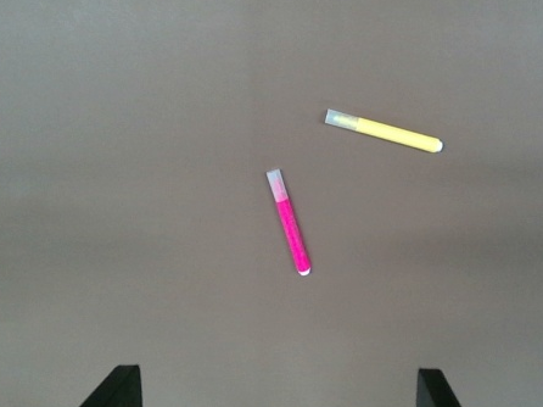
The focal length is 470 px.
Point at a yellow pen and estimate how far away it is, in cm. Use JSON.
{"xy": [346, 121], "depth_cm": 51.4}
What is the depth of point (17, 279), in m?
0.59
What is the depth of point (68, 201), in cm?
55.4
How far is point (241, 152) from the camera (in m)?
0.53
